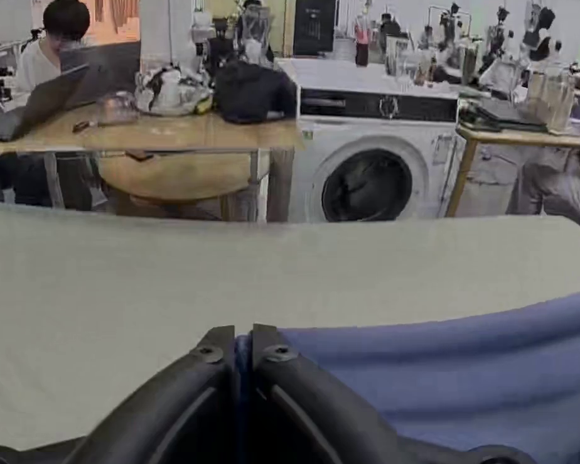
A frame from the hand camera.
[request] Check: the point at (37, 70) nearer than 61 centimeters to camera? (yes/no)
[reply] No.
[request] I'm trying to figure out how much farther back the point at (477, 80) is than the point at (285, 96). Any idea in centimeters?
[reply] 341.3 centimeters.
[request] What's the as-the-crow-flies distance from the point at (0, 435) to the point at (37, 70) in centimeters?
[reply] 134.4 centimeters.
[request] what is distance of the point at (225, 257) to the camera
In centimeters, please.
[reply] 77.8 centimeters.
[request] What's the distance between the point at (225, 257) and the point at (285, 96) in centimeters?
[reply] 54.4 centimeters.
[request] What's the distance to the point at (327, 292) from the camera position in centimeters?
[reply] 71.5 centimeters.
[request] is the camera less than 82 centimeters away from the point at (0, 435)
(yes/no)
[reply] Yes.
